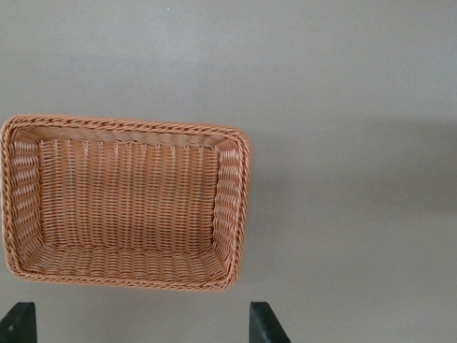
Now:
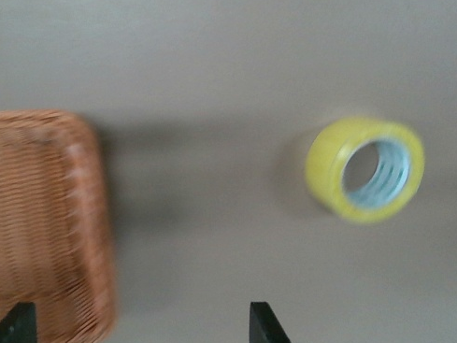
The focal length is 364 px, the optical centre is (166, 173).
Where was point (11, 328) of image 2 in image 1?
on the gripper
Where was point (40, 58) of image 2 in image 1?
[218, 94]
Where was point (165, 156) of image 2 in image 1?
[286, 168]
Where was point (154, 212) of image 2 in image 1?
[271, 206]
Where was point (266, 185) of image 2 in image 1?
[353, 199]
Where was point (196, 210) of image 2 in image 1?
[300, 209]
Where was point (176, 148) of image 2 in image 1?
[294, 163]
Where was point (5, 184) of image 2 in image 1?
[178, 171]
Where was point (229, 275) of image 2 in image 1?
[316, 262]
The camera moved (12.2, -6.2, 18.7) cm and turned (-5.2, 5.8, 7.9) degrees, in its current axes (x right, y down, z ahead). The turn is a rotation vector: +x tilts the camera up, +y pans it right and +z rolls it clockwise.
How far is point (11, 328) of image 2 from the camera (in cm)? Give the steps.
Match in image 1: it moves with the camera, so can't triangulate
Estimated depth ≈ 12.8 cm
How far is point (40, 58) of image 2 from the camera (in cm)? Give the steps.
Match in image 1: (218, 94)
Lens distortion: small
Corrected for the turn = (218, 94) rotated by (5.2, -5.8, -7.9) degrees = (168, 55)
Disparity in x = 168 - 40 = 128 px
Pixels from centre = 168 - 166 = 2 px
Depth = (focal length * move right - pixels from centre * move ahead) / disparity = (364 * 12.2 - 2 * 18.7) / 128 = (4440.8 - 37.4) / 128 = 4403.4 / 128 = 34.4 cm
